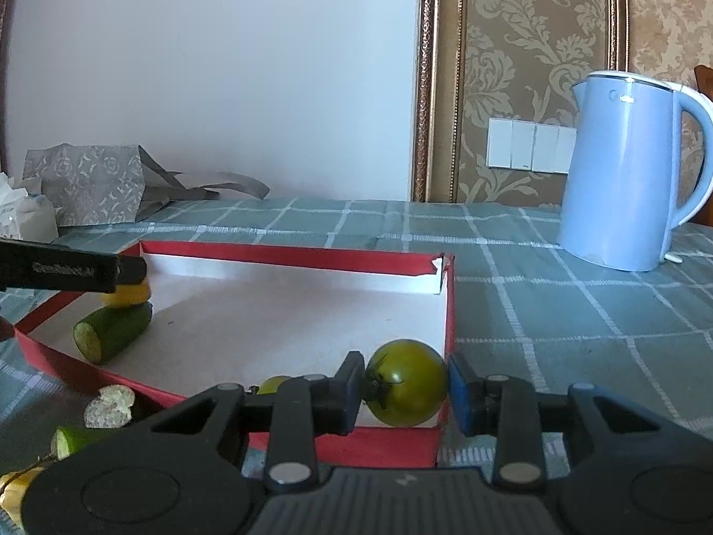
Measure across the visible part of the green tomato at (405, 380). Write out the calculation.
Physical span ≈ 3.2 cm
Opposite edges: (401, 427), (410, 339)
Span in pixels = sqrt((410 - 401)^2 + (427 - 339)^2) = 88 px
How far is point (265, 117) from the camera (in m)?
0.718
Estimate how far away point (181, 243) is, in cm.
34.5
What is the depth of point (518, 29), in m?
0.588
